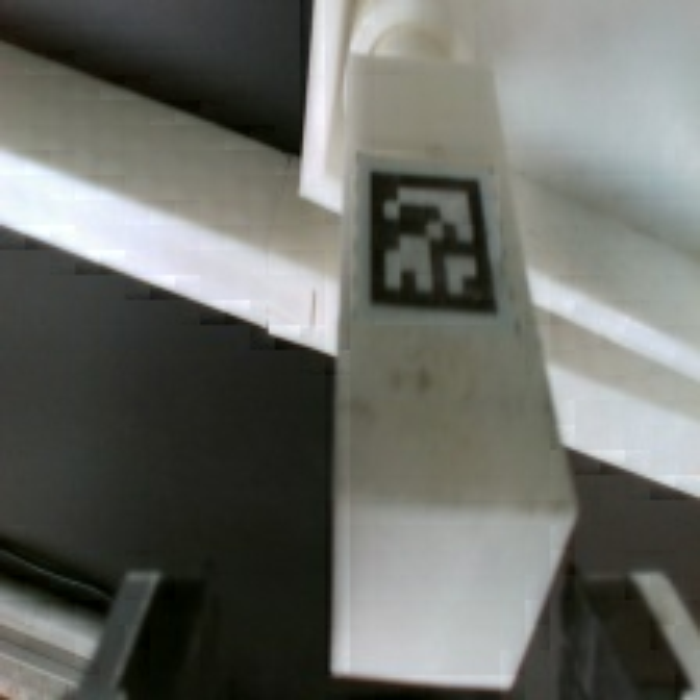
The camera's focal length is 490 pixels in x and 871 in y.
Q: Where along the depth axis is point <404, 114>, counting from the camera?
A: Point <404, 114> sits about 10.0 cm away.
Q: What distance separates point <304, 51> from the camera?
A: 16.0 cm from the camera.
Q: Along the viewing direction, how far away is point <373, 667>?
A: I'd say 7.4 cm.
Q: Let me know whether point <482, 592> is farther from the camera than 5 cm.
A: Yes
